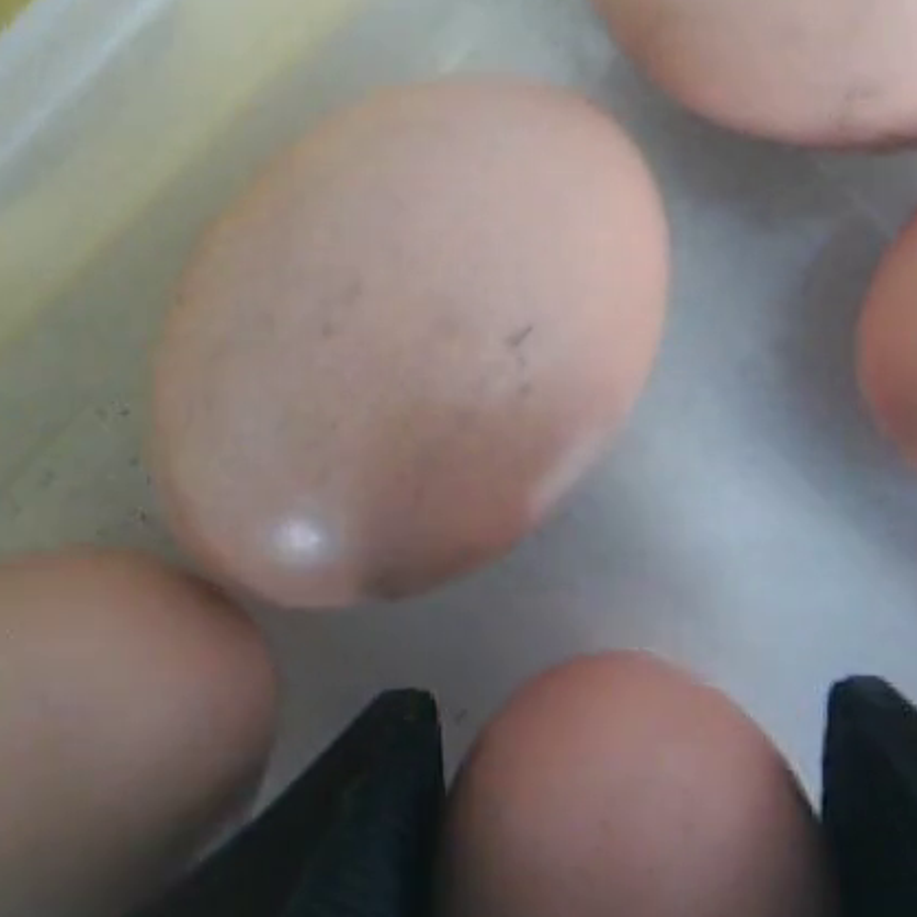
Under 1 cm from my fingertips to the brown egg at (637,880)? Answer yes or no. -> no
